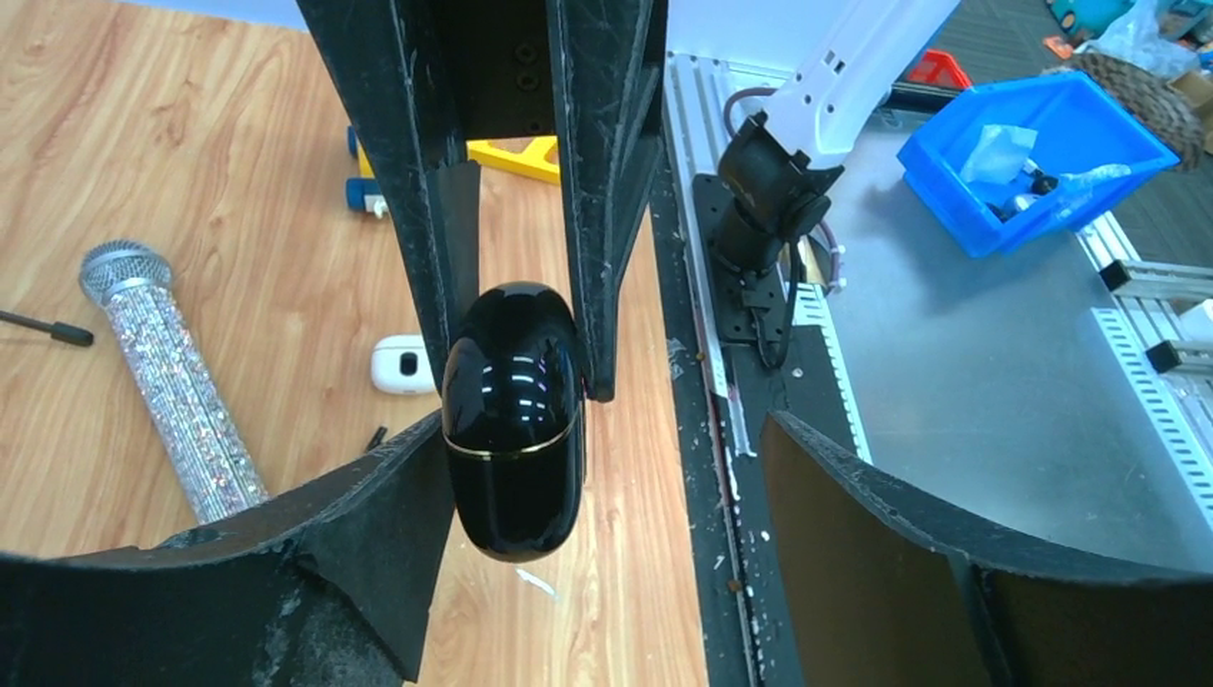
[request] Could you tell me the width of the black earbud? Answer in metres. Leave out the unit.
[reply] 0.02
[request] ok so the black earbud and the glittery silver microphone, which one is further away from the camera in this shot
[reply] glittery silver microphone
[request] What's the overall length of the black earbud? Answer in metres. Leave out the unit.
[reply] 0.05
